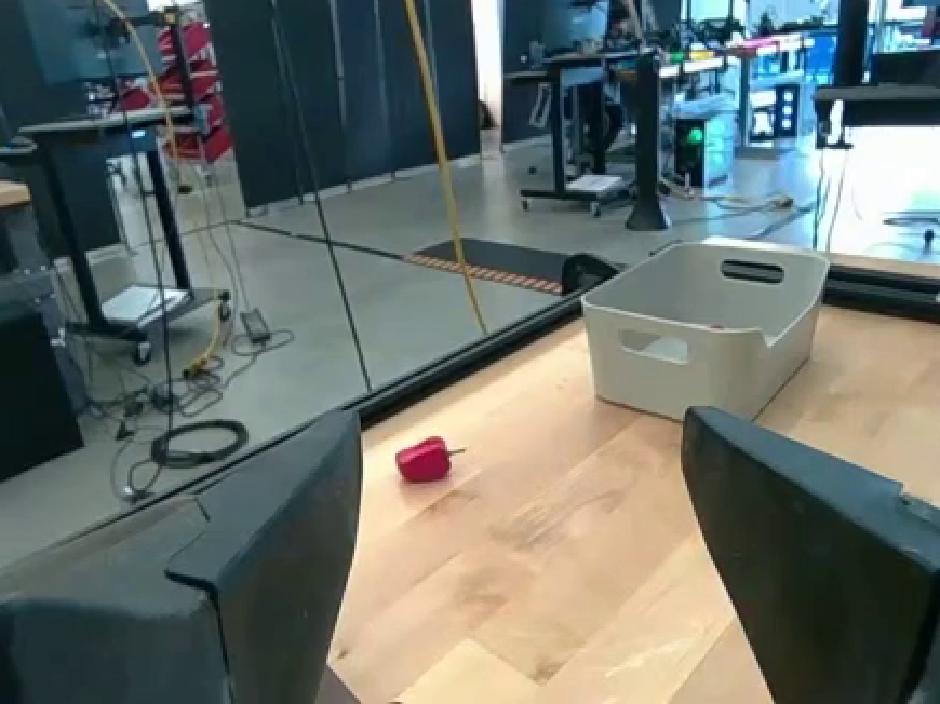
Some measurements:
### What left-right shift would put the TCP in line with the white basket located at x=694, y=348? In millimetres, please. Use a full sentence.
The lateral shift required before the jaws line up with the white basket located at x=694, y=348 is 157 millimetres to the right.

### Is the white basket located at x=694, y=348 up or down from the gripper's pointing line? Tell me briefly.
Go down.

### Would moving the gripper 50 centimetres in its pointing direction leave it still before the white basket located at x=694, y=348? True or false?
False.

